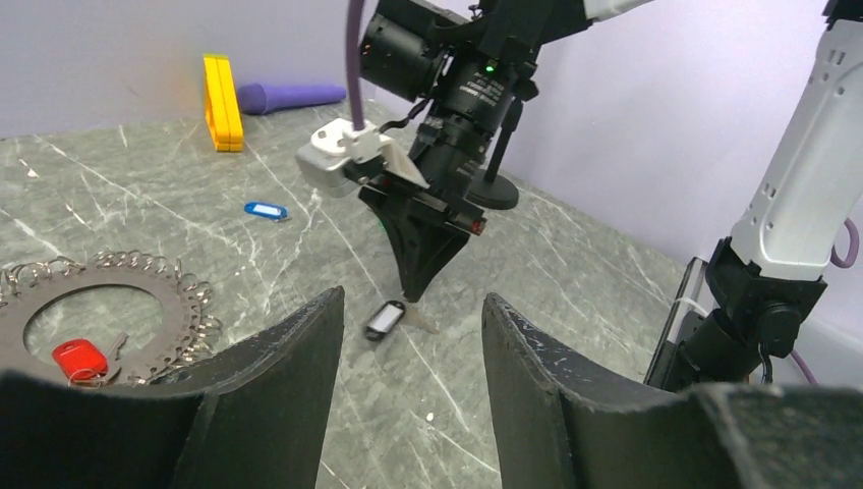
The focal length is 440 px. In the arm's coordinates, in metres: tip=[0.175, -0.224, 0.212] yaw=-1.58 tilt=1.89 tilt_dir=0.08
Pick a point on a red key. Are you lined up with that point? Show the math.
Red key: at (81, 362)
Going straight down, the gripper lands: below the picture
Error right in the picture ≈ -0.196 m
Error up in the picture ≈ 0.094 m
Picture right, in the arm's axes = (cos(yaw), sin(yaw)) = (cos(-1.58), sin(-1.58)) = (-0.009, -1.000)
Picture up, in the arm's axes = (-sin(yaw), cos(yaw)) = (1.000, -0.009)
Move = error right × picture right + error up × picture up = -0.196 × (-0.009, -1.000) + 0.094 × (1.000, -0.009) = (0.096, 0.195) m
Goal = tip + move = (0.175, -0.224) + (0.096, 0.195) = (0.271, -0.029) m
Distance to move = √(0.096² + 0.195²) = 0.217 m
Lined up (within 0.02 m)? 0.217 ≥ 0.02, so no
